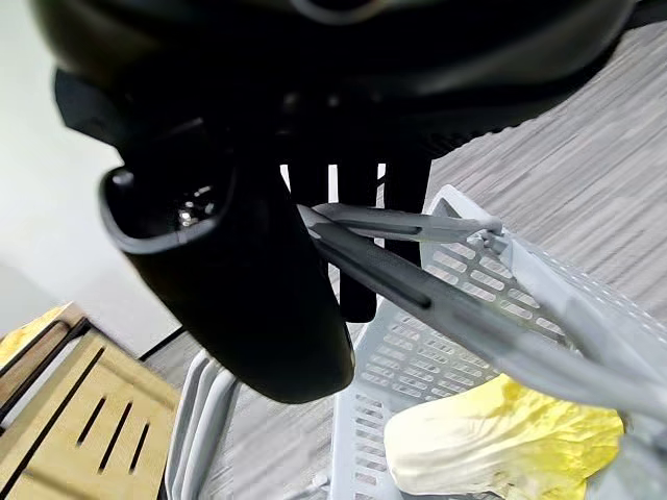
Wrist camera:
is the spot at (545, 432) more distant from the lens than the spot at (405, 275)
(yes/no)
yes
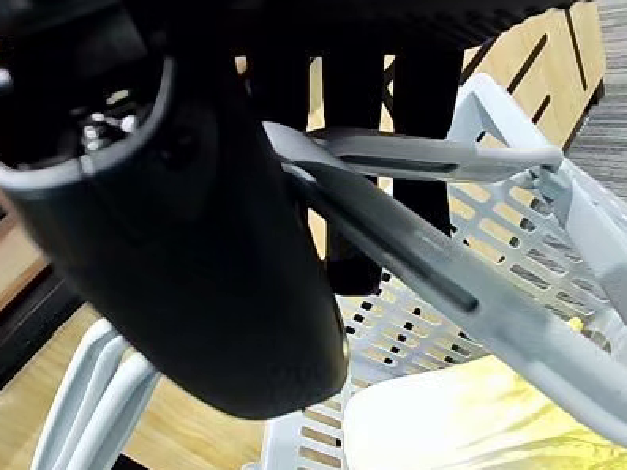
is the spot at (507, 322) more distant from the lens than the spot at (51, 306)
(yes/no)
no
